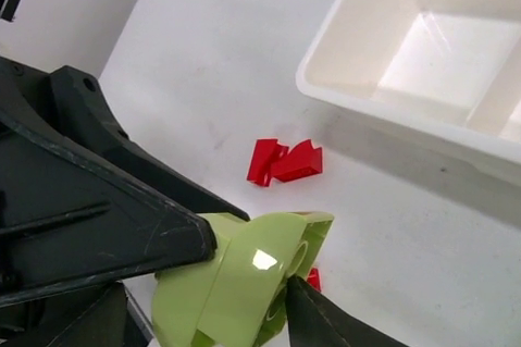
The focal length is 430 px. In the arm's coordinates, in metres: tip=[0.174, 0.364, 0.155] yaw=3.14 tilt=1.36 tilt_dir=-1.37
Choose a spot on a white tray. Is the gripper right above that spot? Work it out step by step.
White tray: pixel (447, 58)
Going straight down, the gripper lands at: (205, 288)
Error right in the image ≈ 0.072 m
Error up in the image ≈ 0.142 m
Image right, in the arm's axes = (cos(yaw), sin(yaw)) = (cos(3.14), sin(3.14)) = (-1.000, 0.002)
Image up, in the arm's axes = (-sin(yaw), cos(yaw)) = (-0.002, -1.000)
Move = error right × image right + error up × image up = 0.072 × (-1.000, 0.002) + 0.142 × (-0.002, -1.000) = (-0.072, -0.142) m
Goal = tip + move = (0.174, 0.364) + (-0.072, -0.142) = (0.102, 0.222) m
Length of the move = √((-0.072)² + (-0.142)²) = 0.159 m
Lined up (within 0.02 m)? 0.159 ≥ 0.02, so no
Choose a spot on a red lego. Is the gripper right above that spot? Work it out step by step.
Red lego: pixel (301, 163)
Going straight down, the gripper lands at: (205, 288)
Error right in the image ≈ -0.023 m, ignoring height (the point only appears right of the landing spot because of the viewpoint)
Error up in the image ≈ 0.110 m
Image right, in the arm's axes = (cos(yaw), sin(yaw)) = (cos(3.14), sin(3.14)) = (-1.000, 0.002)
Image up, in the arm's axes = (-sin(yaw), cos(yaw)) = (-0.002, -1.000)
Move = error right × image right + error up × image up = -0.023 × (-1.000, 0.002) + 0.110 × (-0.002, -1.000) = (0.023, -0.110) m
Goal = tip + move = (0.174, 0.364) + (0.023, -0.110) = (0.197, 0.254) m
Length of the move = √(0.023² + (-0.110)²) = 0.112 m
Lined up (within 0.02 m)? 0.112 ≥ 0.02, so no
